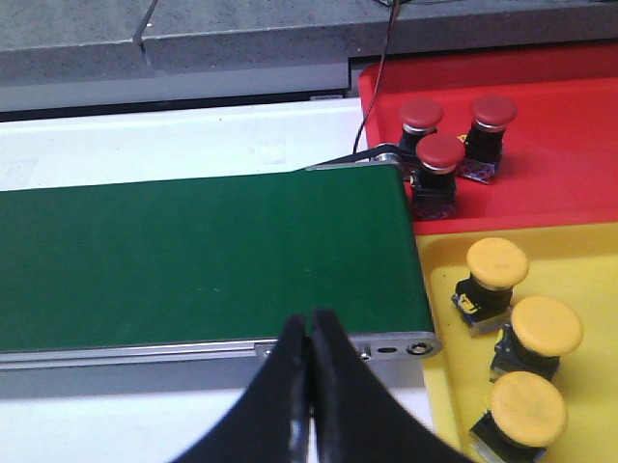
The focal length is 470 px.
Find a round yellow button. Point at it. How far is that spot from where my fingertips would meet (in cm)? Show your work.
Where the fingertips would meet: pixel (318, 350), depth ≈ 11.7 cm
Round yellow button: pixel (528, 409), depth ≈ 24.9 cm
Forward = object depth - fingertip depth = 24.9 - 11.7 = 13.2 cm
Right of the fingertips ≈ 11.2 cm
Down from the fingertips ≈ 6.6 cm
Total distance = sqrt(forward^2 + right^2 + down^2) = sqrt(13.2^2 + 11.2^2 + 6.6^2) = 18.5 cm
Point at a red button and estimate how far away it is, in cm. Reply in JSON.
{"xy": [492, 110], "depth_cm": 40.4}
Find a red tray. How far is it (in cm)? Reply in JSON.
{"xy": [556, 178], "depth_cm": 44.9}
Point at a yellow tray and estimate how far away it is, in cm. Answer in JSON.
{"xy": [574, 259], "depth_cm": 39.0}
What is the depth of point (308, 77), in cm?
55.4
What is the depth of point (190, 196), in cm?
37.9
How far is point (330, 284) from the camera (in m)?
0.317
